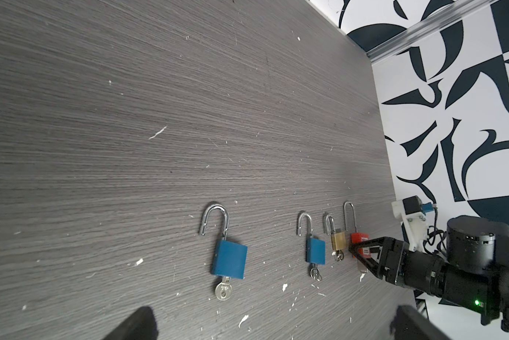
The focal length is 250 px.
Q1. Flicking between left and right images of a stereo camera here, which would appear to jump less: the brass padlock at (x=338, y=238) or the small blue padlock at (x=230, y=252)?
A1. the brass padlock

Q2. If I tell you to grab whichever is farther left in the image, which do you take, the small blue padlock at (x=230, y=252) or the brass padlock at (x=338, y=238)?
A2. the small blue padlock

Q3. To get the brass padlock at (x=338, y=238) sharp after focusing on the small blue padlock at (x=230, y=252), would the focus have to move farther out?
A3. yes

